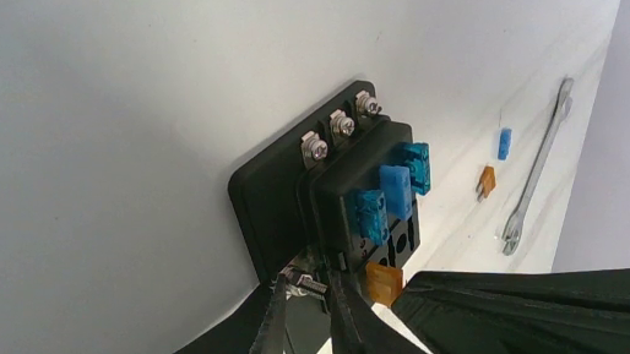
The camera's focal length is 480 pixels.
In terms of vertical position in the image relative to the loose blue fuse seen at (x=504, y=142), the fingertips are further down.
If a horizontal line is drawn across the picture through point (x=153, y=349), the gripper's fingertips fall above it.
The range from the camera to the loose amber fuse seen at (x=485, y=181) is 304 millimetres.
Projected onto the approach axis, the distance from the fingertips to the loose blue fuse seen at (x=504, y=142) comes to 159 millimetres.
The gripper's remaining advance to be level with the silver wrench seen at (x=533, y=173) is 213 millimetres.
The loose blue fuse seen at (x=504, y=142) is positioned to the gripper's right.
